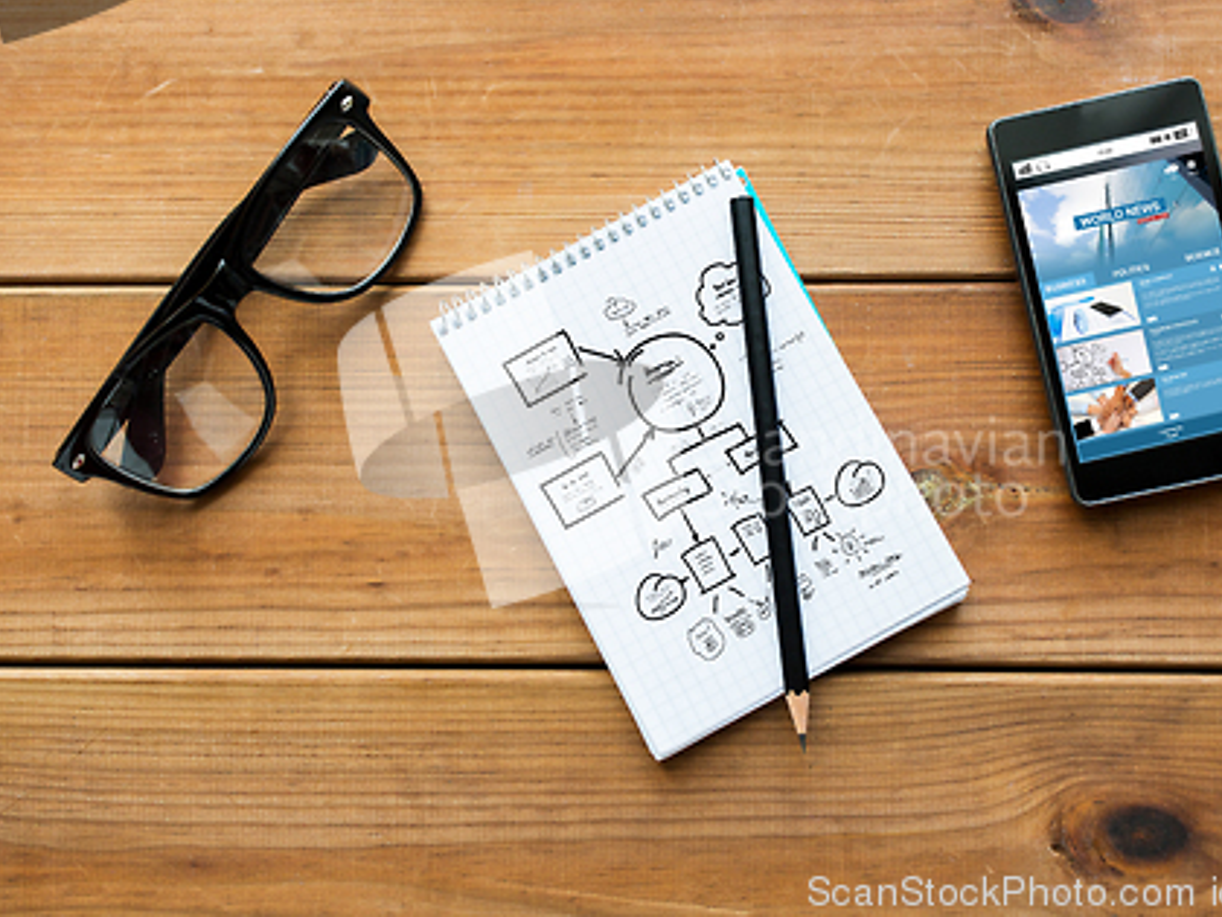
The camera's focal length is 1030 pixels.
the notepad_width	11.0 centimeters
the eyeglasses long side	14.3 centimeters
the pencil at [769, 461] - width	0.6 centimeters
